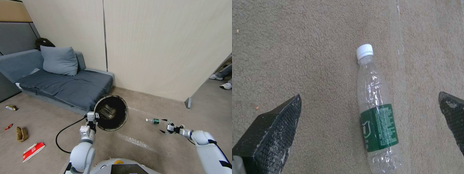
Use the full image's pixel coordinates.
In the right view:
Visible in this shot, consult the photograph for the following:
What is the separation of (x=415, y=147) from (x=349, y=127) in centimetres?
18.2

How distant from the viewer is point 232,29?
0.227 meters

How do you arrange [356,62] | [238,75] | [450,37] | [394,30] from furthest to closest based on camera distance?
1. [450,37]
2. [394,30]
3. [356,62]
4. [238,75]

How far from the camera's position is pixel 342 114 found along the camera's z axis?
0.950ft

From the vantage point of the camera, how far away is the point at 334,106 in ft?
0.931

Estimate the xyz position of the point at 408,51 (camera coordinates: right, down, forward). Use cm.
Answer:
(15.4, -6.7, 41.6)

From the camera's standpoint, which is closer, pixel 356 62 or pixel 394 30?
pixel 356 62

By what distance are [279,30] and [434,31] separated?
44.6 centimetres

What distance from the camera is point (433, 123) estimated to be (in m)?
0.420

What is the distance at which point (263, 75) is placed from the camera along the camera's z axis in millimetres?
236

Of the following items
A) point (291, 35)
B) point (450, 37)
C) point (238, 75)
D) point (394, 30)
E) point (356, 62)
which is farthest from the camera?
point (450, 37)

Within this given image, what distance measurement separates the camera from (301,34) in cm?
27.5

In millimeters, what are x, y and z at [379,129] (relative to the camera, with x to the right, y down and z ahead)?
(51, 52, 264)

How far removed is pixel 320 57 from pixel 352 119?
99 mm

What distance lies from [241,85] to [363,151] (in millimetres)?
204

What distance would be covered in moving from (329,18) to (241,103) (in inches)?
6.99

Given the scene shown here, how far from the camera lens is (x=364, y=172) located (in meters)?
0.290

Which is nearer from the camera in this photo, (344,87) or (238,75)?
(238,75)

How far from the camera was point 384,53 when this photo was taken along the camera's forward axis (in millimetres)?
372

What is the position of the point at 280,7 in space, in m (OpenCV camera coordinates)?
(-0.105, -0.093, 0.263)

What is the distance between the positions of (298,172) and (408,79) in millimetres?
293

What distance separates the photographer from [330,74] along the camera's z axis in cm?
29.0
